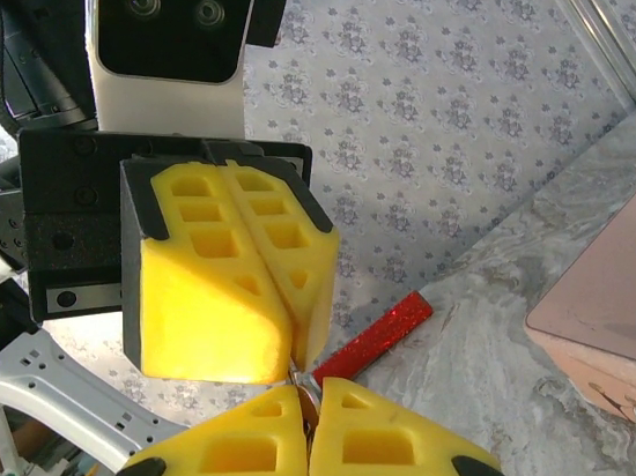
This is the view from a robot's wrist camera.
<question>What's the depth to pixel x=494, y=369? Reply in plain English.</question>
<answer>Roughly 0.461 metres from the viewpoint.</answer>
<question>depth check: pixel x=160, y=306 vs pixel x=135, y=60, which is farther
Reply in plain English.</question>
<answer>Farther: pixel x=135, y=60</answer>
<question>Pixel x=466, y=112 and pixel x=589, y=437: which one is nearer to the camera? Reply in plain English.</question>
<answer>Pixel x=589, y=437 is nearer the lens.</answer>
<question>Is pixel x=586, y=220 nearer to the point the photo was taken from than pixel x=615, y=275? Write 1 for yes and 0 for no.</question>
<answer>0</answer>
